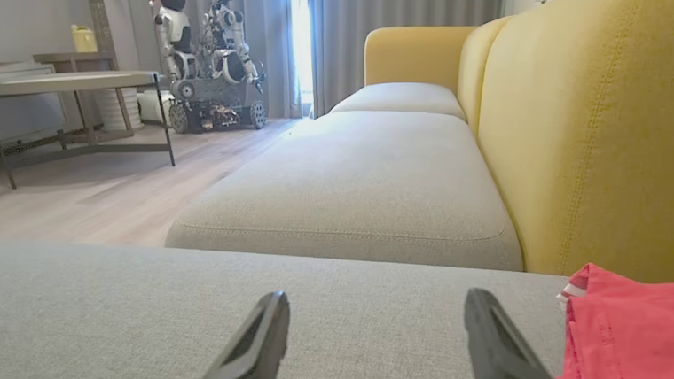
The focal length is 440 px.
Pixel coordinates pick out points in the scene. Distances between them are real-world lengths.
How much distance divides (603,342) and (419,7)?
370.5 cm

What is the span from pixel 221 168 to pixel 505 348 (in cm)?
238.0

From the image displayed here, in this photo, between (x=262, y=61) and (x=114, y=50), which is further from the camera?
(x=262, y=61)

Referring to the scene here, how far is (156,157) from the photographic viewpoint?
267.1 centimetres

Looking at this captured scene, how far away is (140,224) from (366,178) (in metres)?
1.15

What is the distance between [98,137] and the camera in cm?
316.8

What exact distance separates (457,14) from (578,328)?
3.68 metres

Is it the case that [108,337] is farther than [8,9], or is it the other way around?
[8,9]

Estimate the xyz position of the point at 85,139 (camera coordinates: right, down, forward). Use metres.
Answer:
(-1.661, -0.318, 3.102)

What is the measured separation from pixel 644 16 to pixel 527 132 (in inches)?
10.90

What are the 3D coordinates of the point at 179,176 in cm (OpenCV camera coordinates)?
(-76.8, -5.5, 224.4)

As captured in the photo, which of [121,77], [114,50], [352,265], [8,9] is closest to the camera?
[352,265]

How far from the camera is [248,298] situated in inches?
14.55

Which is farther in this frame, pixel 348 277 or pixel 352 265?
pixel 352 265

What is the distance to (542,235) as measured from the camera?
58.5 cm

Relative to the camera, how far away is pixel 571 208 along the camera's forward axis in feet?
1.74

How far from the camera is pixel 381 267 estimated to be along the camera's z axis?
0.45 metres

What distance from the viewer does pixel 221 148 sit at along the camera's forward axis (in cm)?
284.3

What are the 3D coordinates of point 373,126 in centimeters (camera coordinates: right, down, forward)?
(10.7, -17.8, 130.1)

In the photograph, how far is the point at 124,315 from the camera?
0.35m

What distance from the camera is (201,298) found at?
374 mm

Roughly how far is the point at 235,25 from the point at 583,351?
3615mm

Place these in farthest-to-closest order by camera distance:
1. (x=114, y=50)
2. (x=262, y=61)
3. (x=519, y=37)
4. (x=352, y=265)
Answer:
(x=262, y=61) → (x=114, y=50) → (x=519, y=37) → (x=352, y=265)
